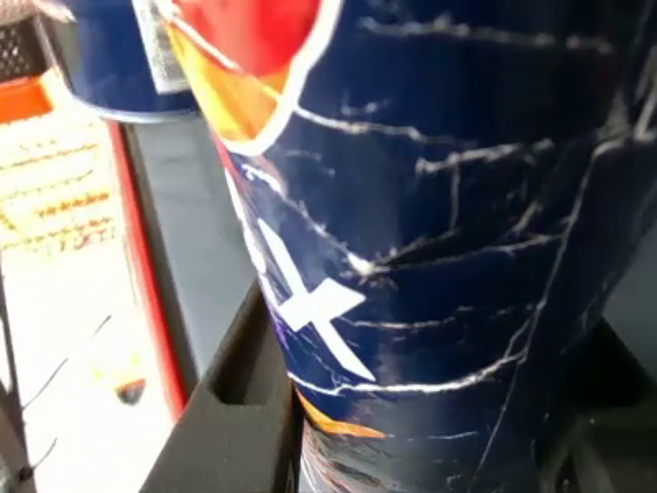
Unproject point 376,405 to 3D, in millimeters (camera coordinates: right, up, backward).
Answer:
(7, -22, -74)

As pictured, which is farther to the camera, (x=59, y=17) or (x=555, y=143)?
(x=59, y=17)

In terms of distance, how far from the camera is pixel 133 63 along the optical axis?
17.8cm

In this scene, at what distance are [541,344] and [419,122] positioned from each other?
3.8cm

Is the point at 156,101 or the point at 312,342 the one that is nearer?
the point at 312,342

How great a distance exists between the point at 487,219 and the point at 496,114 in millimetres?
11

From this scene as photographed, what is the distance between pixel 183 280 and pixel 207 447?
0.20 meters

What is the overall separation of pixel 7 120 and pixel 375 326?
73.6cm

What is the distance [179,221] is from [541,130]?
0.893 ft

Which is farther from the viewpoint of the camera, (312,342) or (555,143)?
(312,342)

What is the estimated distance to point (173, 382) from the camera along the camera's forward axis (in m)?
0.23

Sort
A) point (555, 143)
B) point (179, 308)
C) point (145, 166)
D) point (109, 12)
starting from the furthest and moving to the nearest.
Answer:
point (145, 166) → point (179, 308) → point (109, 12) → point (555, 143)

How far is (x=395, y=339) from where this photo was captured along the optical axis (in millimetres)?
62

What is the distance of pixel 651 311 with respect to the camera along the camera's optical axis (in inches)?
8.86

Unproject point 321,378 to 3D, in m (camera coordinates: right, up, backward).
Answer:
(-0.001, -0.018, -0.074)

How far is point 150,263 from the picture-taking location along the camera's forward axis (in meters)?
0.28

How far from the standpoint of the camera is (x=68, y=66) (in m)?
0.18

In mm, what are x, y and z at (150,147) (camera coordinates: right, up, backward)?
(-109, 61, -342)

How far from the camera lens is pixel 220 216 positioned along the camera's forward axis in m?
0.29

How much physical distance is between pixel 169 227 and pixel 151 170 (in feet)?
0.17

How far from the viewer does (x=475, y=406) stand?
0.237 feet

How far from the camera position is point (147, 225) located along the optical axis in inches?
11.68

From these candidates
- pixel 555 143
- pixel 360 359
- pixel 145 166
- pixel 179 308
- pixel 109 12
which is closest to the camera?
pixel 555 143
